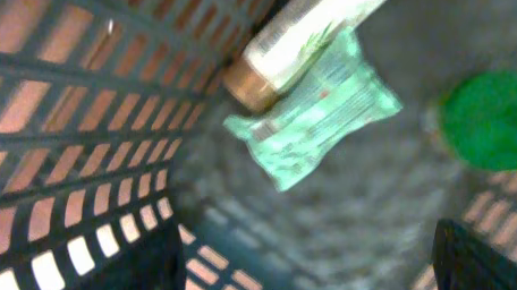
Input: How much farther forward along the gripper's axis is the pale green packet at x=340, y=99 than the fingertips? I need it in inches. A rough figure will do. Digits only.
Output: 8
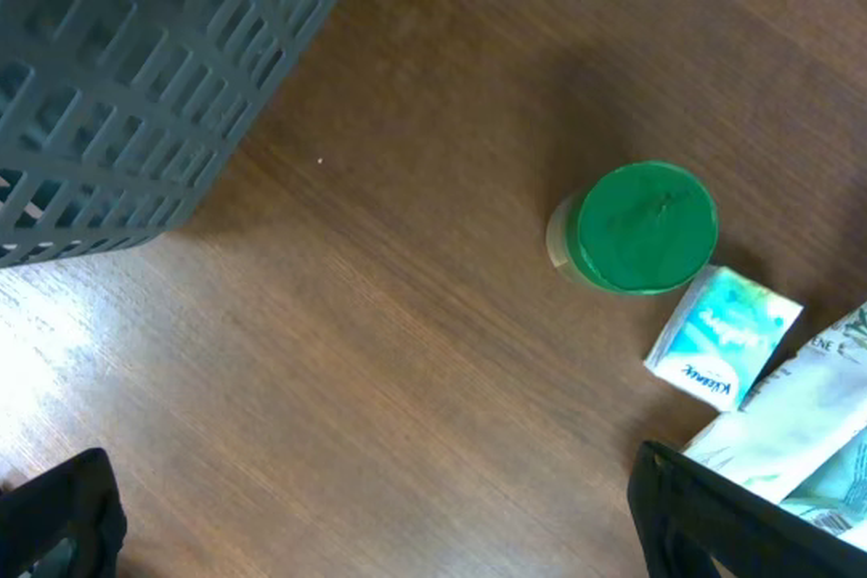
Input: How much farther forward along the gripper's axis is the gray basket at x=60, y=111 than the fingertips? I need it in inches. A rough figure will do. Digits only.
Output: 5
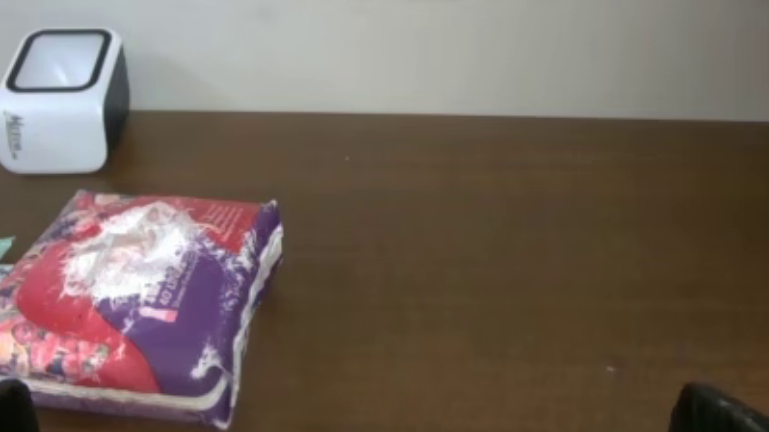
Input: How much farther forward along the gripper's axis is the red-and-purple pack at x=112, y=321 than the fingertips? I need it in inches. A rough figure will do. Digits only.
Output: 6
